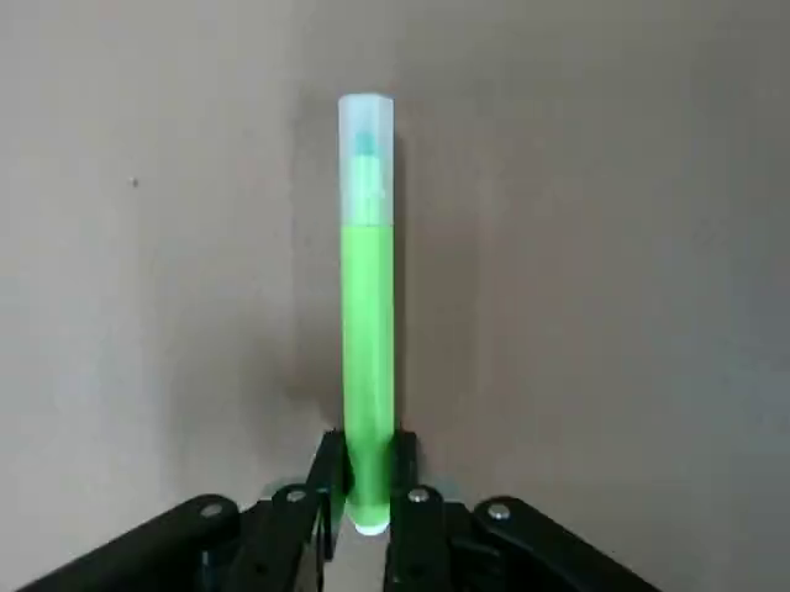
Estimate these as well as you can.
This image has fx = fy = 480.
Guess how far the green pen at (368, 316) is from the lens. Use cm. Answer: 13.3 cm
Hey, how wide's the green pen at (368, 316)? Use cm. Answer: 1.5 cm
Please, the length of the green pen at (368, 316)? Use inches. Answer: 5.0 in
